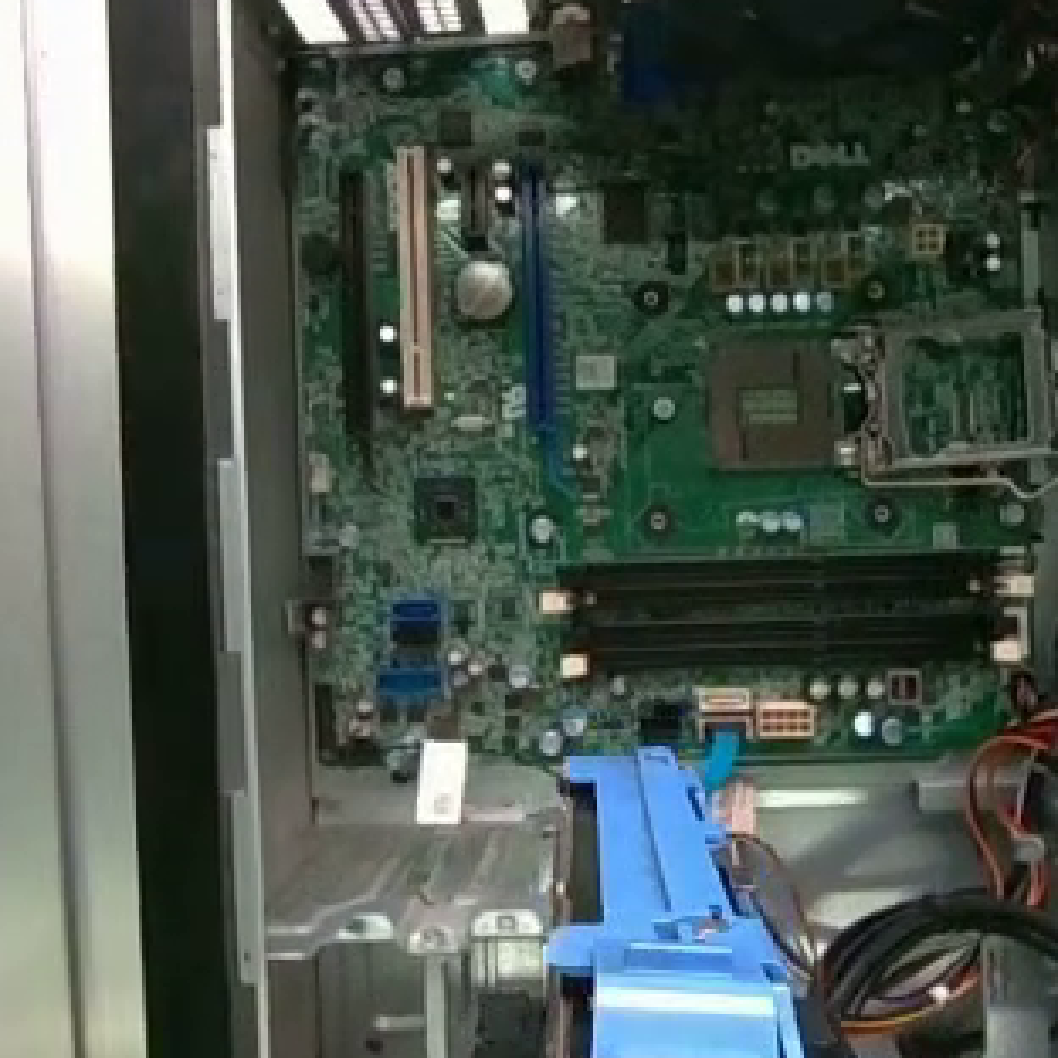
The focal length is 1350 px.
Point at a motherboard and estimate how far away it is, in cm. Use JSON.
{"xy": [686, 398], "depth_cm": 45.0}
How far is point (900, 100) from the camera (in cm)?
44.9
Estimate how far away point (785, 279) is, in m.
0.44
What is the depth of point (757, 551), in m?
0.45
